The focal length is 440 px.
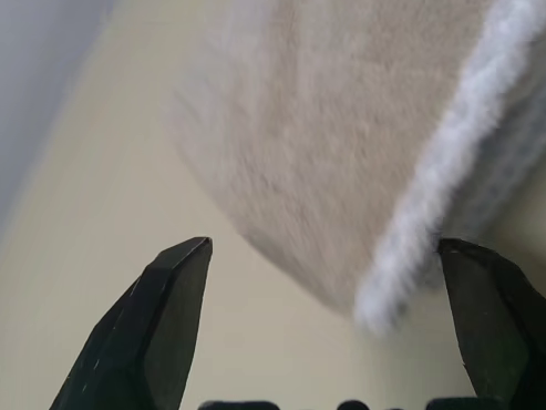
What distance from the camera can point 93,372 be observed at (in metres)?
0.072

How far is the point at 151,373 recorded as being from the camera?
78mm

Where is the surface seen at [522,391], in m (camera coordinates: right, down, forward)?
(0.046, 0.034, 0.077)

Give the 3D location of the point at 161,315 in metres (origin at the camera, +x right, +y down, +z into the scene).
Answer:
(-0.022, 0.022, 0.086)

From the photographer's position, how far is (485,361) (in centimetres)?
9.2

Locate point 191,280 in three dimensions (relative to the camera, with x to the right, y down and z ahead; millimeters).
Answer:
(-20, 19, 108)

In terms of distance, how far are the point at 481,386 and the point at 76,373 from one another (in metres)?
0.082

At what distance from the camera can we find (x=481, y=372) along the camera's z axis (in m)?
0.093

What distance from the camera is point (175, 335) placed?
95 millimetres

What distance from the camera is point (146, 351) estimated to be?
7.6cm

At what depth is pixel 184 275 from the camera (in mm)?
102

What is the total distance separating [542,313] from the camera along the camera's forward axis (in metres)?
0.080

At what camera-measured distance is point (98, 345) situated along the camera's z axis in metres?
0.078
